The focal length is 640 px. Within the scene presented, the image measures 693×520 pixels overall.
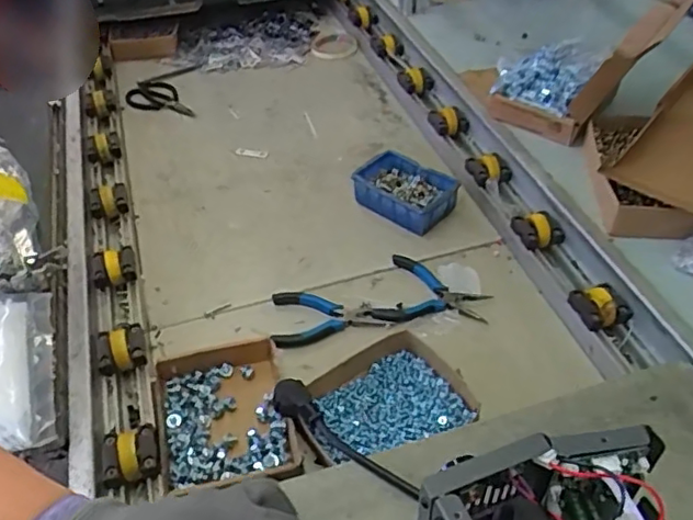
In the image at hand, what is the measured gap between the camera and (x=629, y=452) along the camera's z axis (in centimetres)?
44.1

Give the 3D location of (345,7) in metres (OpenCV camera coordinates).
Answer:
(-0.001, -0.560, 1.423)

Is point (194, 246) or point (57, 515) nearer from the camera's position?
point (57, 515)

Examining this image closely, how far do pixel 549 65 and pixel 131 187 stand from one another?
2.242ft

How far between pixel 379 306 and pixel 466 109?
432 mm

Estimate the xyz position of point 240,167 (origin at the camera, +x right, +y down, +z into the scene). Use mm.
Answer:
(-179, -156, 1083)

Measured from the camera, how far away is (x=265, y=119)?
1182 mm

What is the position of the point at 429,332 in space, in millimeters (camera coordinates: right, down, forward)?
(105, 92, 814)

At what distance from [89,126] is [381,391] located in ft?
2.26

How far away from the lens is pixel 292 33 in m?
1.37

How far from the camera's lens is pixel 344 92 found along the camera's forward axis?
121.1cm

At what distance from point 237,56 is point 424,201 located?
590 mm

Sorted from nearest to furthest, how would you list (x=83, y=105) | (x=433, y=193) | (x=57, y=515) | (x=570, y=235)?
(x=57, y=515) → (x=570, y=235) → (x=433, y=193) → (x=83, y=105)

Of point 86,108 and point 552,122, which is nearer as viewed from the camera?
point 552,122

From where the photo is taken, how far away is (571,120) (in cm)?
94.6

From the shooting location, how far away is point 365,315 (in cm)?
82.5

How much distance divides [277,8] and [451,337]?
0.97m

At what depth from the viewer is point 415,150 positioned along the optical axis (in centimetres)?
109.1

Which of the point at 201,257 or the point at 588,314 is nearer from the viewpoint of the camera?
the point at 588,314

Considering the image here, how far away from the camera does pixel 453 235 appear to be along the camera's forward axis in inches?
37.01

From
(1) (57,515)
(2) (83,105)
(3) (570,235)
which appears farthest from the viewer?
(2) (83,105)

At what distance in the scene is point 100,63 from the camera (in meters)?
1.20

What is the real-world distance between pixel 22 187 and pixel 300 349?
1.381 feet
